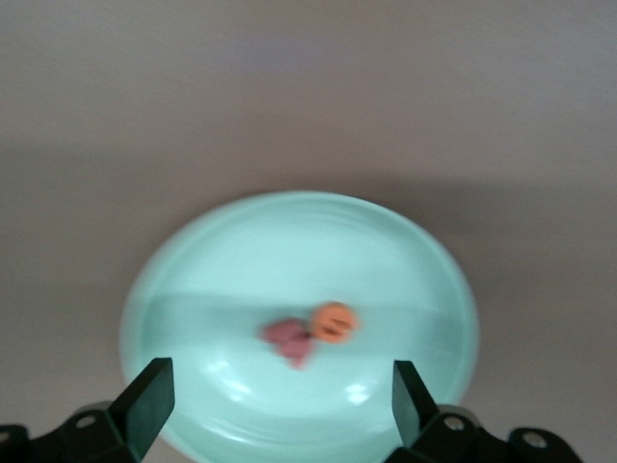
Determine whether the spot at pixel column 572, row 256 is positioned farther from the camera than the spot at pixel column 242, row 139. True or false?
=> True
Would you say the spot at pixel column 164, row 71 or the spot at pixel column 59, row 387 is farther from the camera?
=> The spot at pixel column 59, row 387
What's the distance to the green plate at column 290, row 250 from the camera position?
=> 8.5 inches
